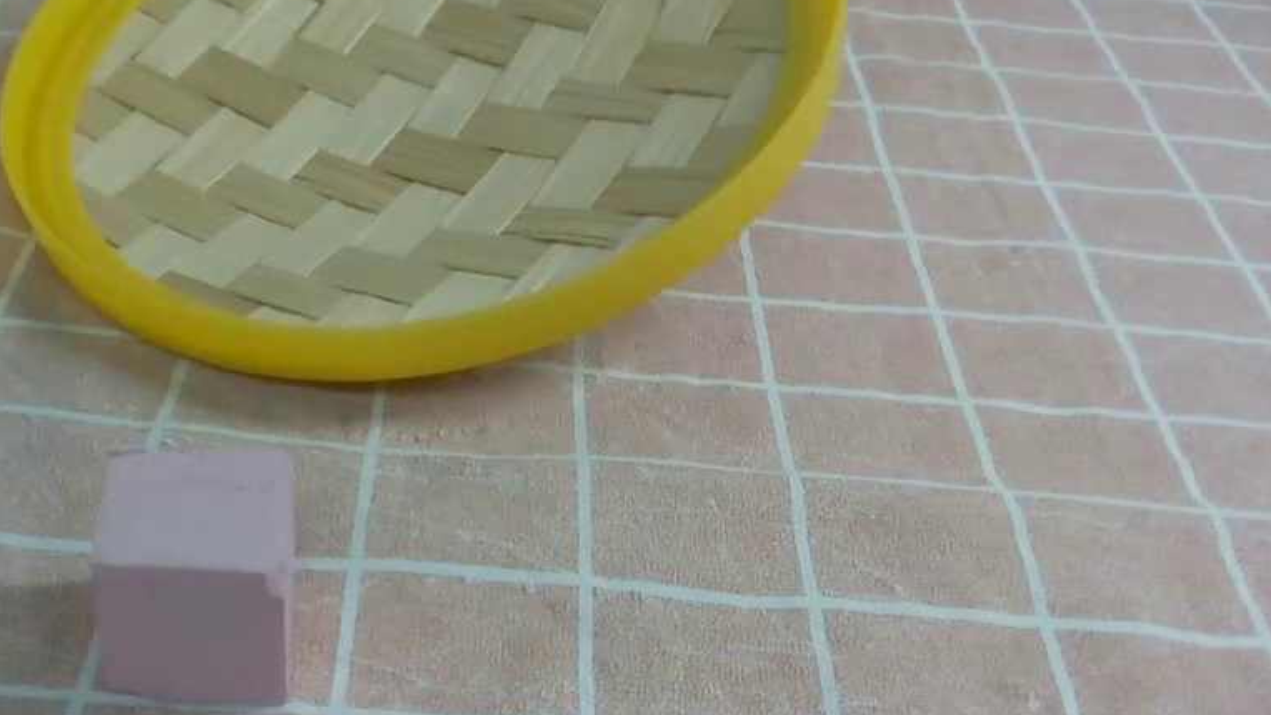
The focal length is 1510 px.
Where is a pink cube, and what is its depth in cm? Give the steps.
Location: (195, 515)
Edge pixels: (189, 702), (198, 453)
Span in the image = sqrt((198 - 189)^2 + (702 - 453)^2) = 249 px
Physical span ≈ 4.7 cm
Depth = focal length * physical span / span in the image = 1510 * 4.7 / 249 = 28.5 cm
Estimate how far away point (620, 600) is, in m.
0.313
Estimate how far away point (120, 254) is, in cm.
38.2
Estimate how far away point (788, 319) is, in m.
0.396
